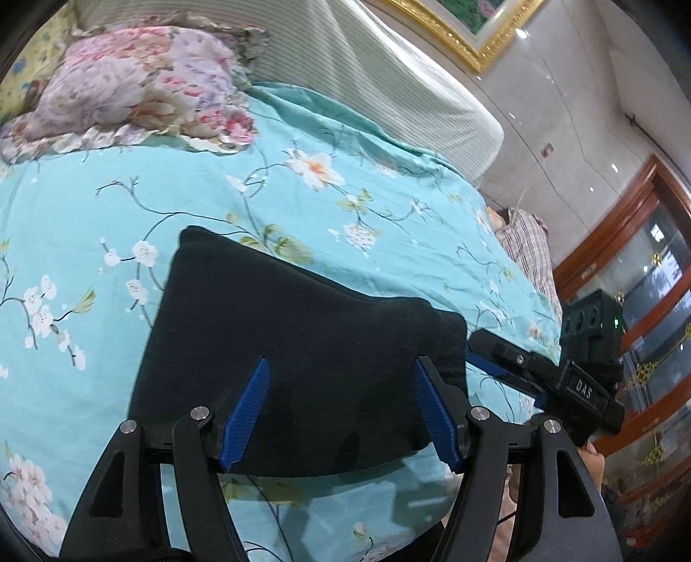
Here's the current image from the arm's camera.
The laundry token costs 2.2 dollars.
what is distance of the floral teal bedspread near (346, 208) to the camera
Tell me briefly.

The floral teal bedspread near (346, 208) is at a depth of 40.3 cm.

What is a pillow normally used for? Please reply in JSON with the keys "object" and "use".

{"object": "pillow", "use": "supporting the head while resting or sleeping"}

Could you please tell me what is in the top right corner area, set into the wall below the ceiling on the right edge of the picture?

It is a brown wooden frame with glass panels, like a door or window.

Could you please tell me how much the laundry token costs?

2.2 dollars

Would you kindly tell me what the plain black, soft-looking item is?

It is a piece of black folded cloth, possibly a garment.

